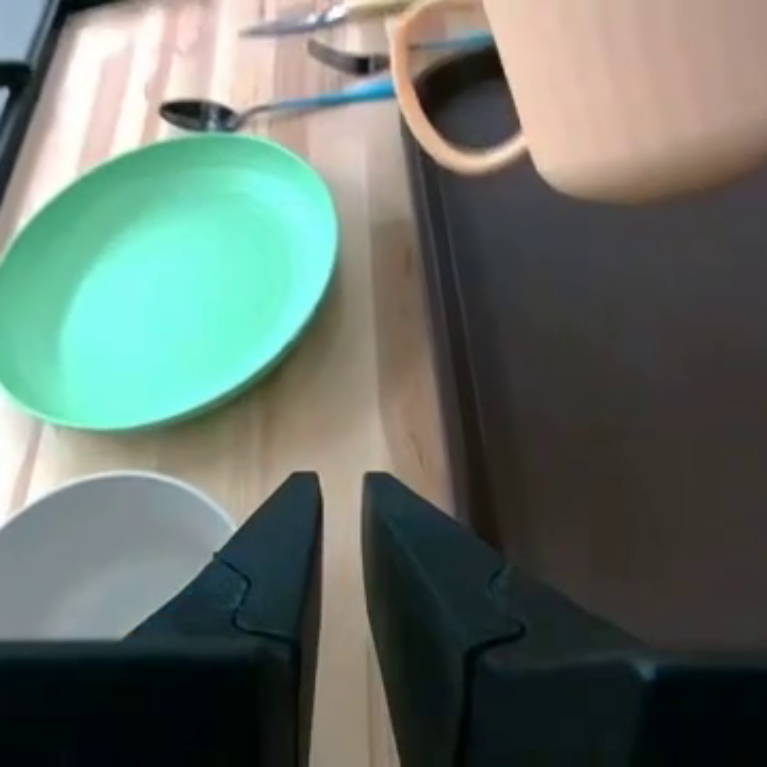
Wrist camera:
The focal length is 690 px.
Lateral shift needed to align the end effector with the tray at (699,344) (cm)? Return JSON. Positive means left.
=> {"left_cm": -21.5}
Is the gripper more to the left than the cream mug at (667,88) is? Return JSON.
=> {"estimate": true}
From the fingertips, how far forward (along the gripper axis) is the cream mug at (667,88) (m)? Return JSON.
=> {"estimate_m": 0.099}
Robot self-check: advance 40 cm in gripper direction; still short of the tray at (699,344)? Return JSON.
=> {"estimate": false}
